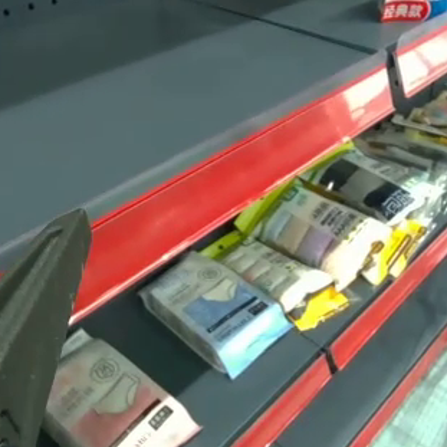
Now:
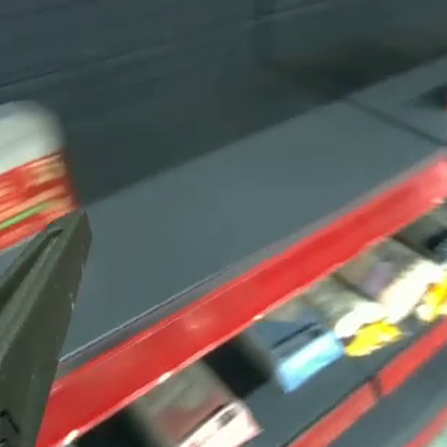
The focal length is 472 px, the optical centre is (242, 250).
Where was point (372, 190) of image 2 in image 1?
[297, 99]
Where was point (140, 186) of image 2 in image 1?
out of view
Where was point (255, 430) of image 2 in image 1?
[195, 427]
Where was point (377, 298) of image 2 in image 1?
[321, 264]
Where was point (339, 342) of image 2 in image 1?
[285, 316]
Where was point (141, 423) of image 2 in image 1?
[61, 436]
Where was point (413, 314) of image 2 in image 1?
[360, 277]
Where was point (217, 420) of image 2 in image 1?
[152, 419]
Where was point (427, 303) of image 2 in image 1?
[375, 266]
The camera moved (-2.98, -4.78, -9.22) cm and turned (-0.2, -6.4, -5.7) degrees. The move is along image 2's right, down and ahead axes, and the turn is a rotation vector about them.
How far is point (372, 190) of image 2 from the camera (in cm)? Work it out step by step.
In image 1: (297, 99)
Lens distortion: small
With the camera's turn undone = (297, 99) rotated by (0.2, 6.4, 5.7) degrees = (367, 103)
Shift in y = 103 − 190 = -87 px
Pixels from centre = 103 − 250 = -147 px
Depth = (focal length × move down − pixels from centre × move ahead) ÷ shift = (472 × (-4.78) − (-147) × (-9.22)) ÷ (-87) = (-2256.16 − 1355.34) ÷ (-87) = -3611.5 ÷ (-87) = 41.5 cm
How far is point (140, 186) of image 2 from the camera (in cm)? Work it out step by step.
In image 1: out of view, so can't triangulate
Estimated depth ≈ 43.2 cm
